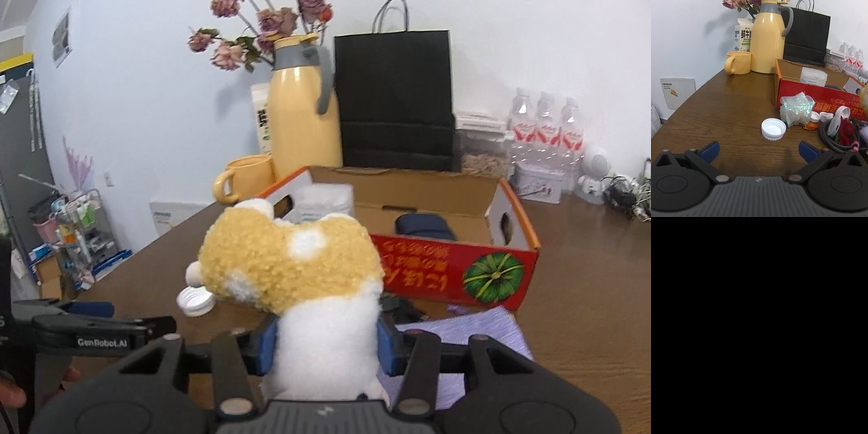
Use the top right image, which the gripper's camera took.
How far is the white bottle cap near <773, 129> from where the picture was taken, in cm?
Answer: 20.3 cm.
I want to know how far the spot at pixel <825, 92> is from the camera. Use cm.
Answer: 23.5 cm.
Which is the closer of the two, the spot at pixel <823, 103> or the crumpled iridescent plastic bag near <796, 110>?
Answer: The crumpled iridescent plastic bag near <796, 110>.
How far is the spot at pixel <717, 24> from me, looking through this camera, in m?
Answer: 0.608 m.
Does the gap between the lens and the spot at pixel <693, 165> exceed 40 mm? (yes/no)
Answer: Yes.
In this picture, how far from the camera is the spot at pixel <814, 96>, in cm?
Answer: 24.4 cm.
